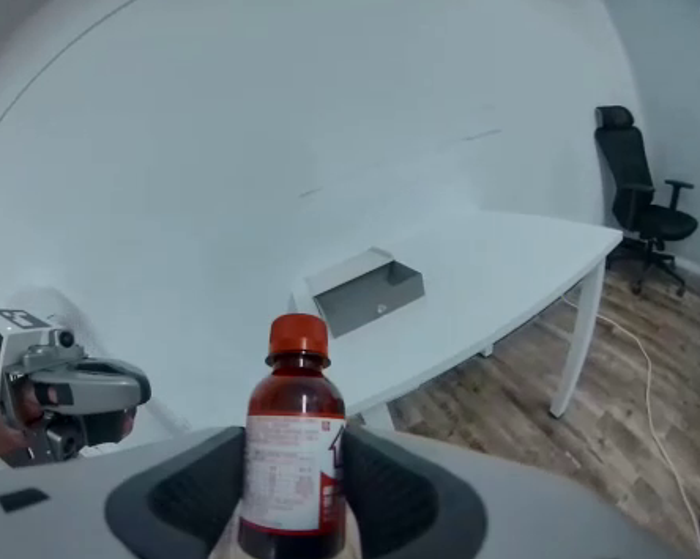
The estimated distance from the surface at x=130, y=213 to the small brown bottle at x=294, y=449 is 93.5 cm.
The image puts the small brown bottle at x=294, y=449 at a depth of 7.0 cm.
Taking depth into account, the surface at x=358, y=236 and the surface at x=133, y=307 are 89.5 cm apart.
